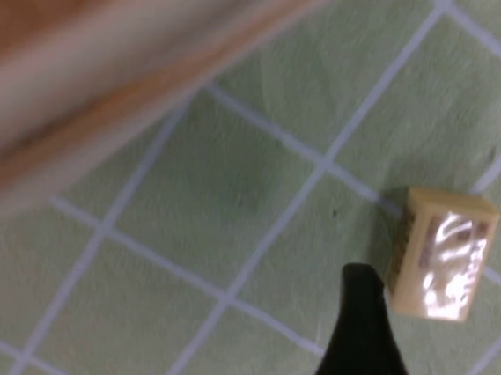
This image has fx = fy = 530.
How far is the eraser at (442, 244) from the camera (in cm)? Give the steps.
Actual span ≈ 3.5 cm
Opposite edges: (424, 317), (456, 194)
Span in the image = sqrt((456 - 424)^2 + (317 - 194)^2) = 127 px
Distance = focal length * actual span / span in the image = 530 * 3.5 / 127 = 14.6 cm
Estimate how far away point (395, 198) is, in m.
0.15
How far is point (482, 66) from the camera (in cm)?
15.0
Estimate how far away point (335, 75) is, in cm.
14.9
